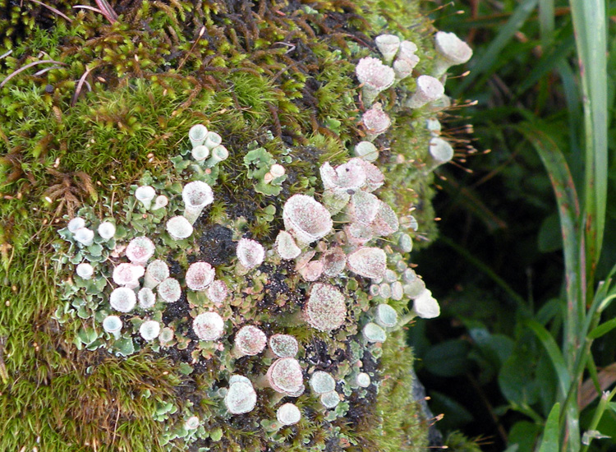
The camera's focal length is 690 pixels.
Distance between the white lichen cup seen at (373, 78) and the cluster of lichen cups seen at (420, 97) please
(Unit: centimeters) Answer: 1.0
What's the depth of the white lichen cup seen at (373, 78) in this frame, in centimeters? Answer: 10.9
how far the green grass blade seen at (566, 220) from point (93, 385)
(Unit: centimeters) Answer: 8.7
Work out how far the green grass blade seen at (566, 220) is from the camera's viewpoint. (Unit: centimeters) Answer: 12.8
Which is nearer in depth, point (207, 129) or point (527, 210)? Answer: point (207, 129)
